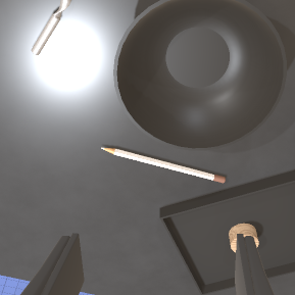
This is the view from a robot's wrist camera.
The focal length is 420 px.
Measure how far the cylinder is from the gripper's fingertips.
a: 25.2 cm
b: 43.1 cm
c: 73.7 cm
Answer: b
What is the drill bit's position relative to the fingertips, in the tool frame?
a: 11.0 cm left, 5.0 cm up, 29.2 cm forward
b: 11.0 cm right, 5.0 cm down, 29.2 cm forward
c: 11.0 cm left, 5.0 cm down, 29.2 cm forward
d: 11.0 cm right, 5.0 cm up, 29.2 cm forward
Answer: a
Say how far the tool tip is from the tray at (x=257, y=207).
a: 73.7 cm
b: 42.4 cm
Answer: b
